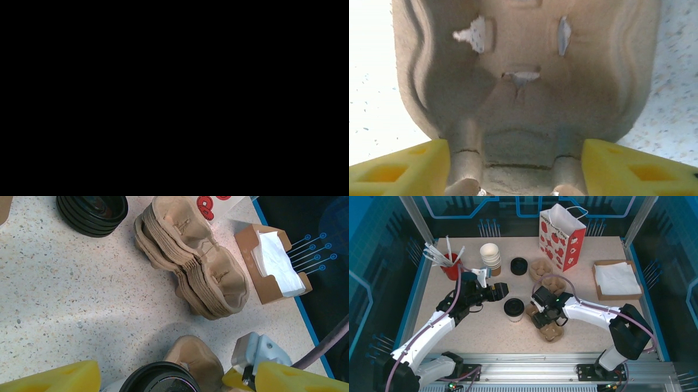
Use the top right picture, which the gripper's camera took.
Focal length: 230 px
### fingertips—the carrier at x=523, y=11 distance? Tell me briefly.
The distance separating the carrier at x=523, y=11 from the fingertips is 7 centimeters.

